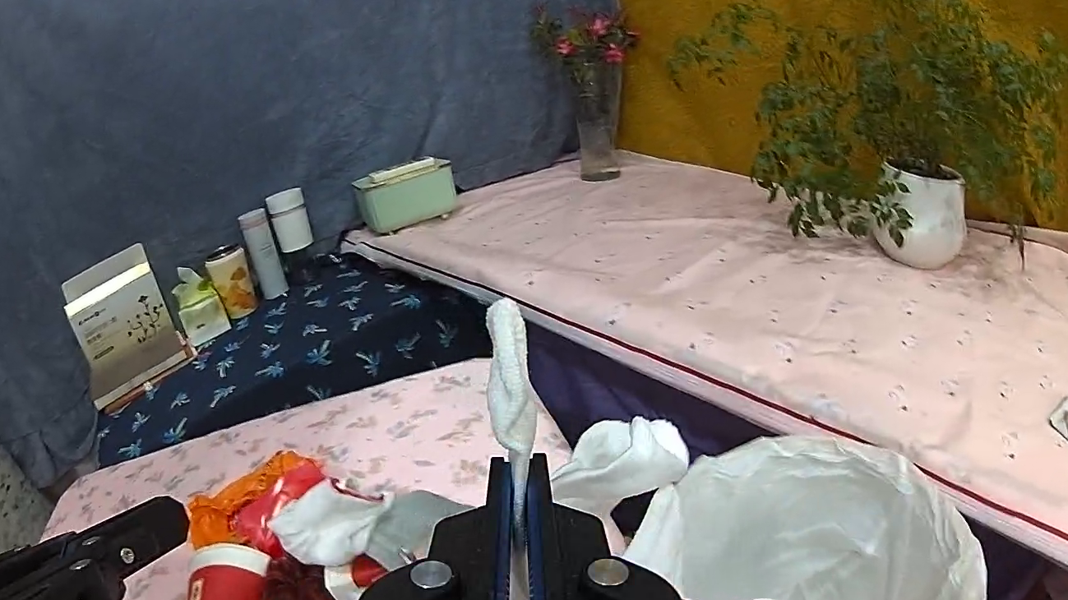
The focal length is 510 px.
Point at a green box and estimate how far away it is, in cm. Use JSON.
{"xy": [418, 191], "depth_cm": 97.1}
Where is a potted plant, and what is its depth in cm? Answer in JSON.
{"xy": [591, 46], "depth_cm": 97.3}
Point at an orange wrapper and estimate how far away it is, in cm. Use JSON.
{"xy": [212, 514], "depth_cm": 40.2}
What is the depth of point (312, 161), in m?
0.983
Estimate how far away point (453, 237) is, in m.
0.915
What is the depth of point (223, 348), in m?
0.825
